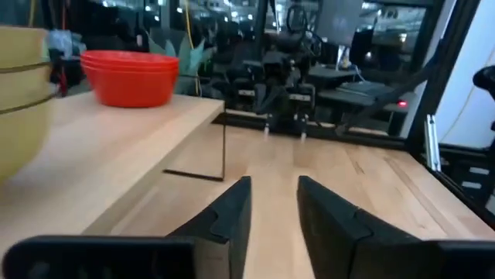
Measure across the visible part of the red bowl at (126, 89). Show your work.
Real size ≈ 10.0 cm
Opposite edges: (91, 85), (172, 89)
Size in pixels = √((172 − 91)² + (89 − 85)²) = 81 px
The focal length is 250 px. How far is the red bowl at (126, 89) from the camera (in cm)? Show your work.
Distance from the camera = focal length × real size / size in pixels = 250 × 10.0 / 81 = 30.9 cm
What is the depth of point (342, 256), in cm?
6.1
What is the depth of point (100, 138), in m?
0.228
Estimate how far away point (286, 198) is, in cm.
42.7
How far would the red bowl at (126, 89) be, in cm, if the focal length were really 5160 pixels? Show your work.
Distance from the camera = focal length × real size / size in pixels = 5160 × 10.0 / 81 = 637.0 cm
